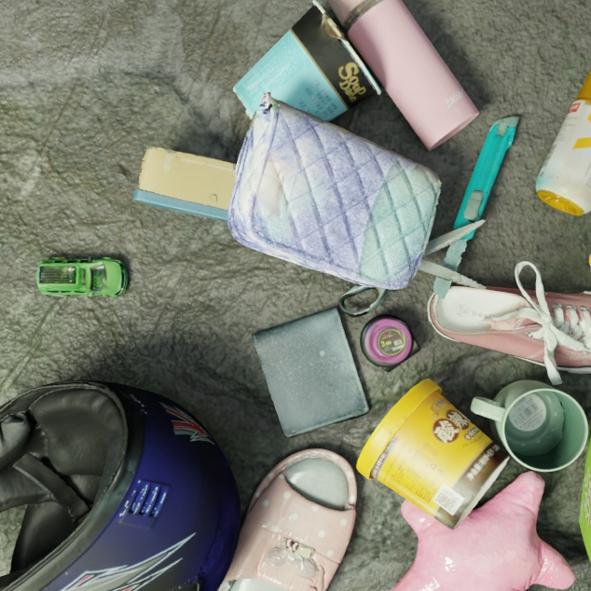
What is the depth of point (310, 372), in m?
0.903
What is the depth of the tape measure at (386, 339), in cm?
90.3
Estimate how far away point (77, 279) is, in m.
0.872
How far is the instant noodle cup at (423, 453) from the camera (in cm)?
85.5
